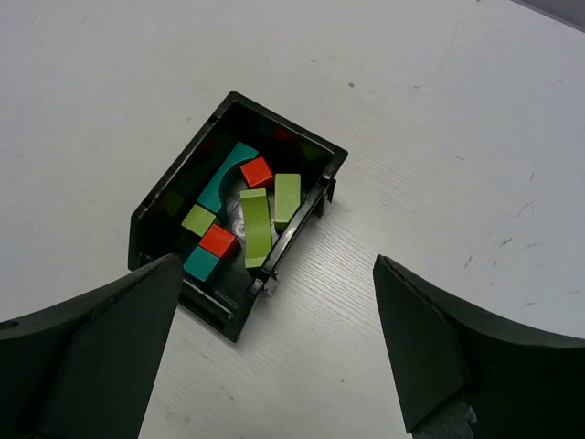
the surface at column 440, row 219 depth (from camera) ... 14.0 inches
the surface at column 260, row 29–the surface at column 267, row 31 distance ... 0.4 inches
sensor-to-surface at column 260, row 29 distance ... 17.1 inches
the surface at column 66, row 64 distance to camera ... 16.8 inches
